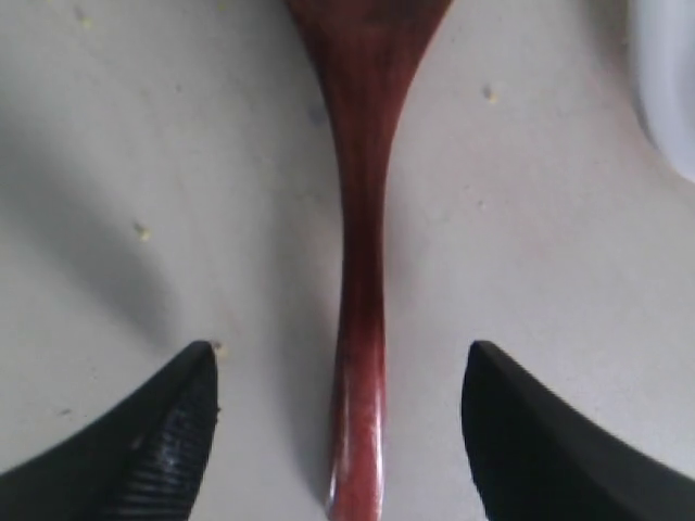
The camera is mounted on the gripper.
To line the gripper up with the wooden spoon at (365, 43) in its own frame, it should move 0.005 meters to the right and 0.071 meters up.
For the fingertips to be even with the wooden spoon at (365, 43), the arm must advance 0.009 meters.
